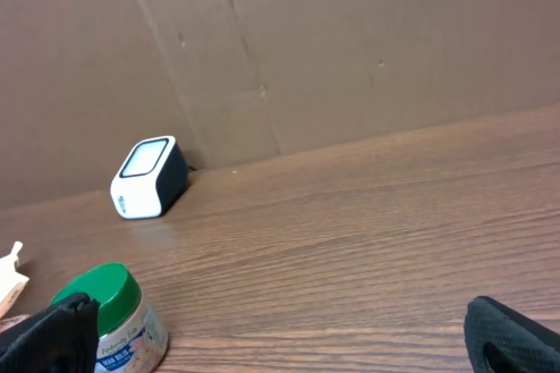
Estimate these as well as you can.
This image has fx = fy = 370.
1. Tell me which way, left or right, the TCP should go for the jar.
Left.
2. Determine if the end effector, advanced 100 mm along its pointing direction, would still be short of the jar.
Yes.
3. To have my jaws aim straight at the jar, which way in my camera view: up or down?
Down.
